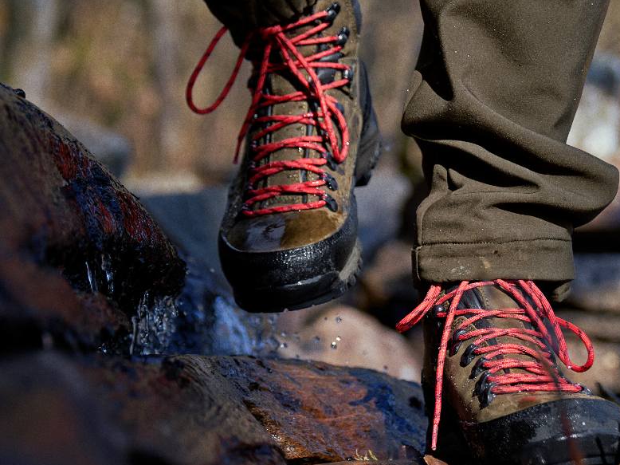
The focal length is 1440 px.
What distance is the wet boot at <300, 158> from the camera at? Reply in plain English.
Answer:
The depth at the wet boot at <300, 158> is 1234 millimetres.
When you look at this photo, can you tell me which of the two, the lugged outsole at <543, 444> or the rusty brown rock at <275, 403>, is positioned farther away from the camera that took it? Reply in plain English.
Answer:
Between the lugged outsole at <543, 444> and the rusty brown rock at <275, 403>, the more distant from the lens is the rusty brown rock.
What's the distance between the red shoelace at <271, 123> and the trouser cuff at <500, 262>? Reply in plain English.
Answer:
The distance separating the red shoelace at <271, 123> and the trouser cuff at <500, 262> is roughly 272 millimetres.
